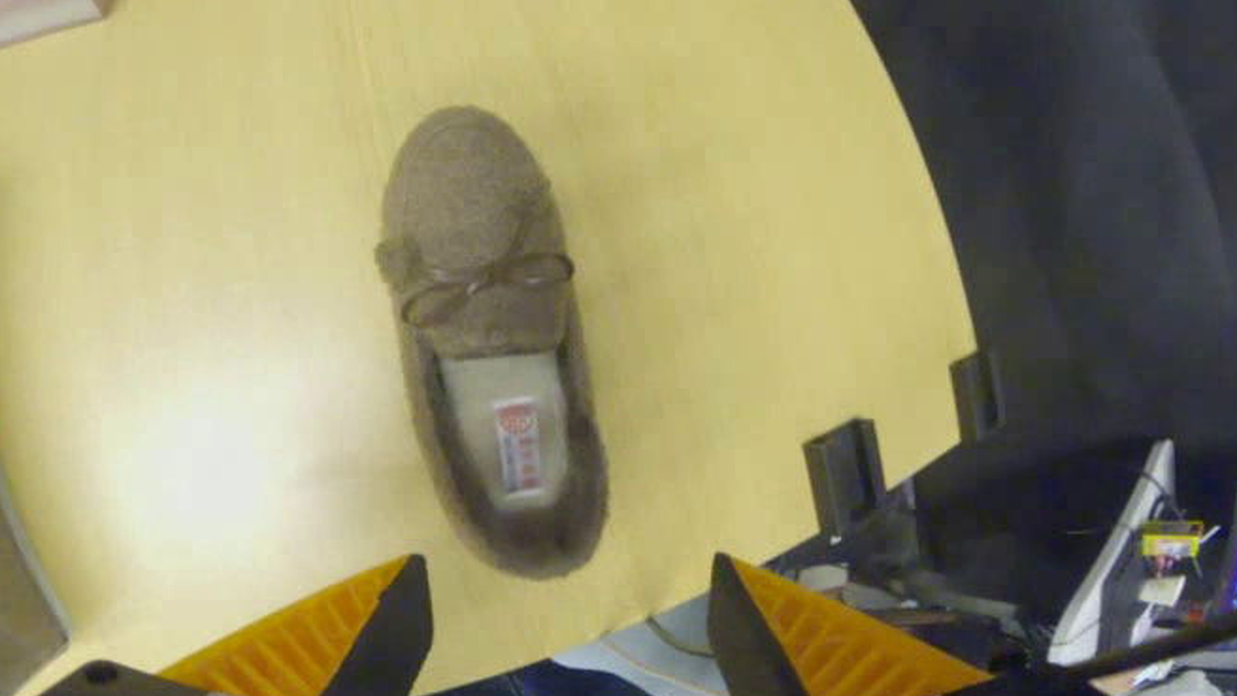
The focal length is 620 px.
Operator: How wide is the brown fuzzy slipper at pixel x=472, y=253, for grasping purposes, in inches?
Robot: 2.9
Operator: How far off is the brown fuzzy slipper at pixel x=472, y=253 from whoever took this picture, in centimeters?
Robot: 24.1
